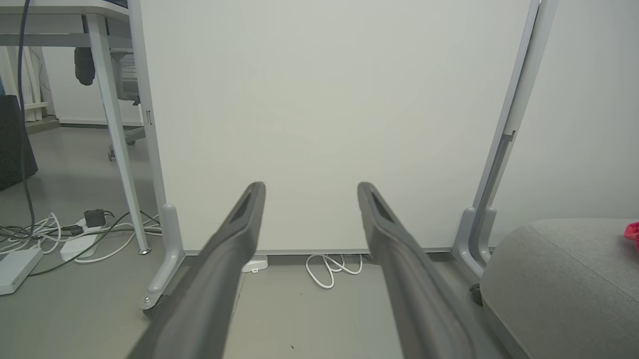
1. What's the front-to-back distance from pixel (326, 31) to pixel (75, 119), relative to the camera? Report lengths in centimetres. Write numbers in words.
Two hundred centimetres.
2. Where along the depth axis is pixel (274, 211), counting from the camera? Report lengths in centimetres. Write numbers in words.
Seventy-four centimetres.
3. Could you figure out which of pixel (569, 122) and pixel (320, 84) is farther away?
Pixel (569, 122).
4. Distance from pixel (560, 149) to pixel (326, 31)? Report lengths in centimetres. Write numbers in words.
Eighty-two centimetres.
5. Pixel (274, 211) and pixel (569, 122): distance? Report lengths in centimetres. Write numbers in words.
Ninety-five centimetres.
